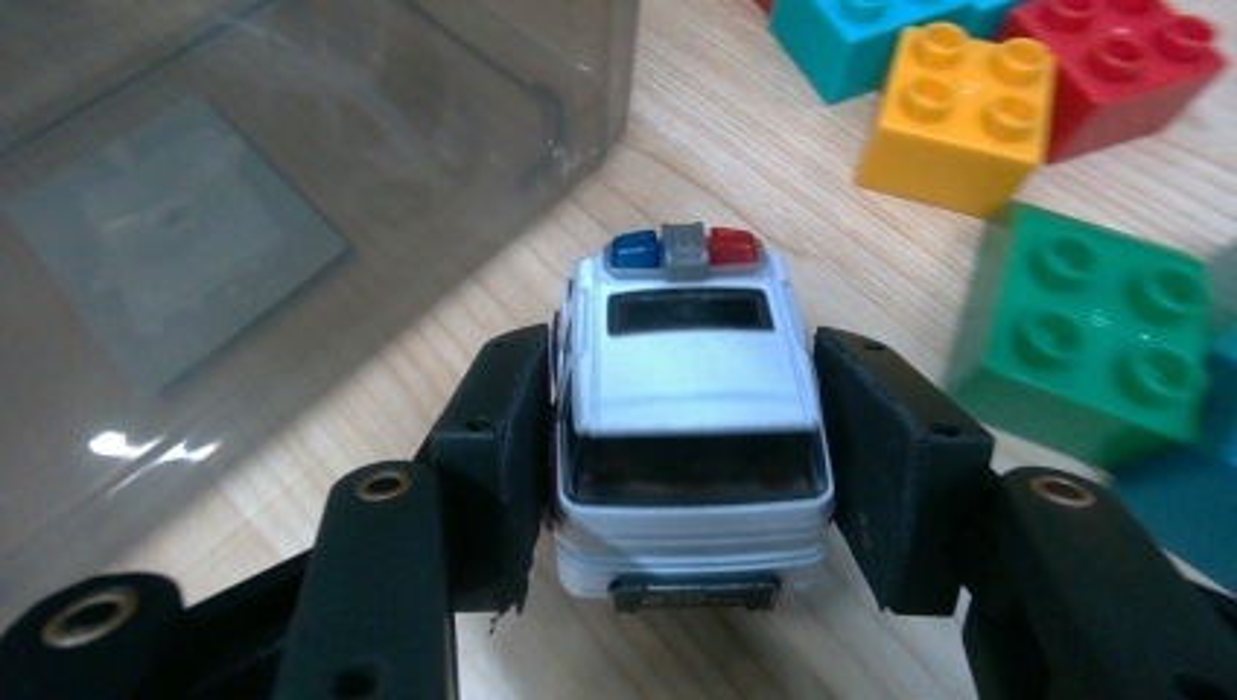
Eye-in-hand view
How far away does the blue brick at 835,36 sit from the point where this was shot? ~0.144 metres
Compute the real length of the toy police car. ~0.052 metres
Measure the width of the toy police car from the image. ~0.033 metres
